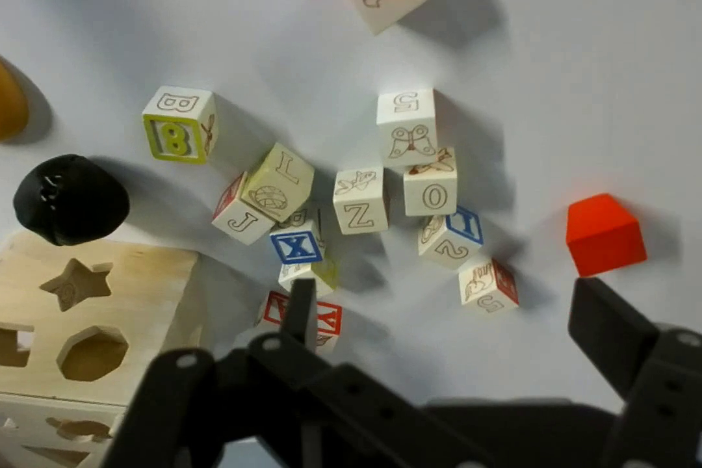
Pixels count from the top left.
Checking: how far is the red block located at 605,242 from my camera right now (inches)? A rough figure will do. 11 inches
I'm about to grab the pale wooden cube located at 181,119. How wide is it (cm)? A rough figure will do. 4 centimetres
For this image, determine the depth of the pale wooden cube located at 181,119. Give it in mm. 252 millimetres
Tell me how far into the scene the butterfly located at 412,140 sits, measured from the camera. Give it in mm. 255 millimetres
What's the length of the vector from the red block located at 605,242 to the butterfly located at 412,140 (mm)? 136 millimetres
